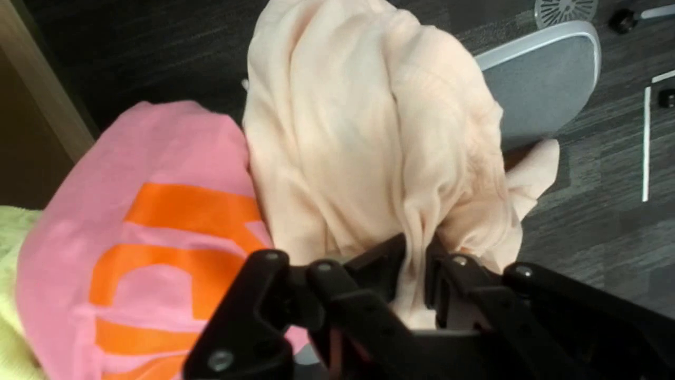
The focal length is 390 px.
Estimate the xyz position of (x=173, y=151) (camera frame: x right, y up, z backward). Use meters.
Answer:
(-0.079, 0.019, -0.185)

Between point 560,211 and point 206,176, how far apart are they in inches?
66.75

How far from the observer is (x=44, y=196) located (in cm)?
42.6

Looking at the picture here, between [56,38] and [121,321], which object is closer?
[121,321]

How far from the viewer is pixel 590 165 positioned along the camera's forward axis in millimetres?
1516

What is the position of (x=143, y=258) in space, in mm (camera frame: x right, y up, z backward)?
(-85, -29, -169)

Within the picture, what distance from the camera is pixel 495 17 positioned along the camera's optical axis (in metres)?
1.247

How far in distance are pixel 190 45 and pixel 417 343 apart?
1218 millimetres

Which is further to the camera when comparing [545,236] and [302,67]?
[545,236]

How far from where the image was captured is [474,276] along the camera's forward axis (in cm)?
11.9

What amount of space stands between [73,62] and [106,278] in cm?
119.0

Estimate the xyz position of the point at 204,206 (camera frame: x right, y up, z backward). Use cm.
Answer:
(-6.0, -0.6, -17.1)

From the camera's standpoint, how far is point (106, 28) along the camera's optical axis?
107.1 centimetres

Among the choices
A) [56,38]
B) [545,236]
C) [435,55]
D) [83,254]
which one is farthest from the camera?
[545,236]

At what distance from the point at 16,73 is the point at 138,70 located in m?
0.733

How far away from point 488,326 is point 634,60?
1718mm

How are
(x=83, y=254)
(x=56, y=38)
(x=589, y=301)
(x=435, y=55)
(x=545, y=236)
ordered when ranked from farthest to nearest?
1. (x=545, y=236)
2. (x=56, y=38)
3. (x=83, y=254)
4. (x=435, y=55)
5. (x=589, y=301)

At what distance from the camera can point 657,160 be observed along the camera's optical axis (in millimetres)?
1559

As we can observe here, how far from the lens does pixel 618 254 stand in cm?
171.1

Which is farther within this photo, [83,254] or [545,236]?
[545,236]

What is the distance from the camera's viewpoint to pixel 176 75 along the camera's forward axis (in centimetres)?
114.1

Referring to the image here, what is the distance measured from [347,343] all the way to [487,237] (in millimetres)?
83

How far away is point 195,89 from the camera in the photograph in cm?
116.4
